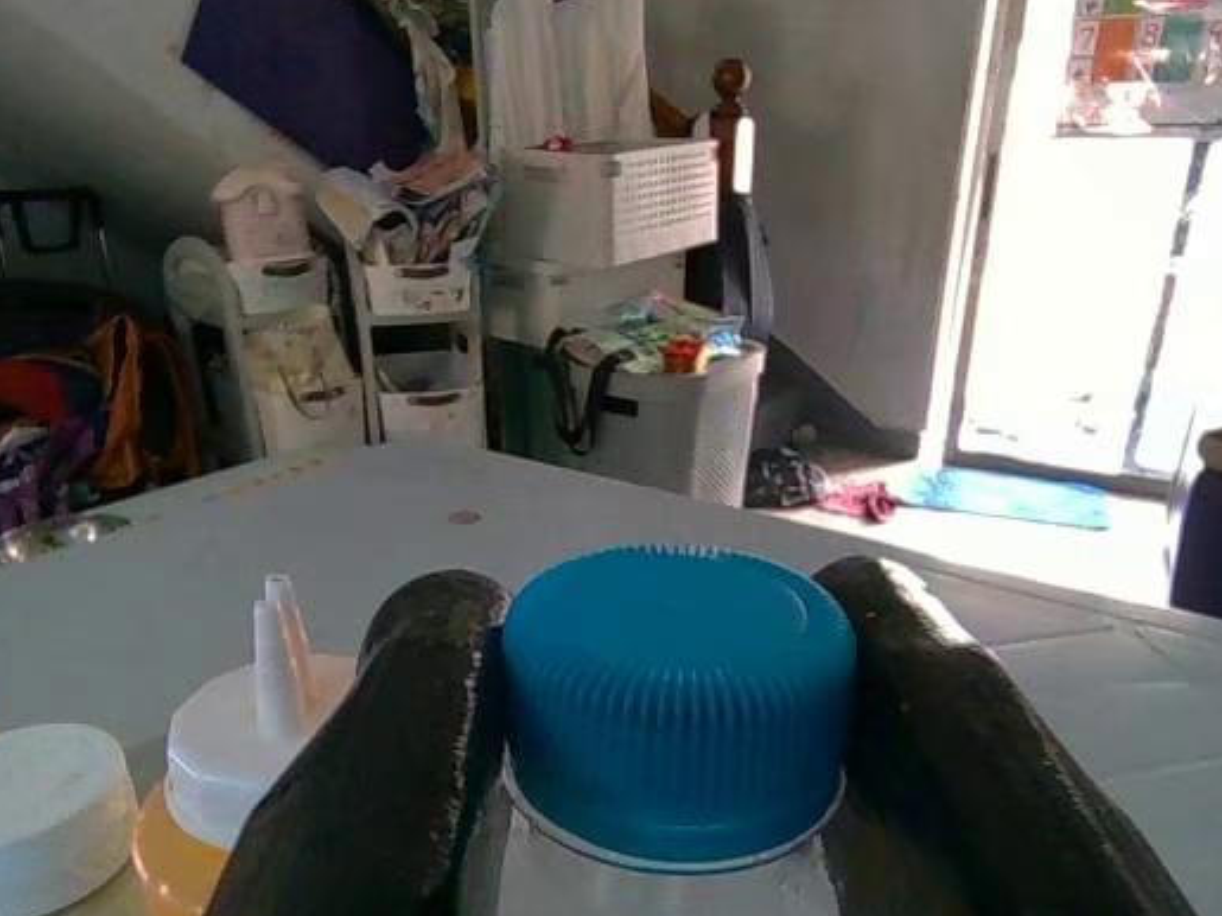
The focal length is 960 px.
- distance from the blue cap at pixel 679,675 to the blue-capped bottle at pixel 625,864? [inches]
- 0.6 inches.
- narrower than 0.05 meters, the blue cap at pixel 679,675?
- Yes.
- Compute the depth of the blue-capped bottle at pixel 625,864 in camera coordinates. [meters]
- 0.076 meters.
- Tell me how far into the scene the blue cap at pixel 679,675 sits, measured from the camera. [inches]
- 2.9 inches.
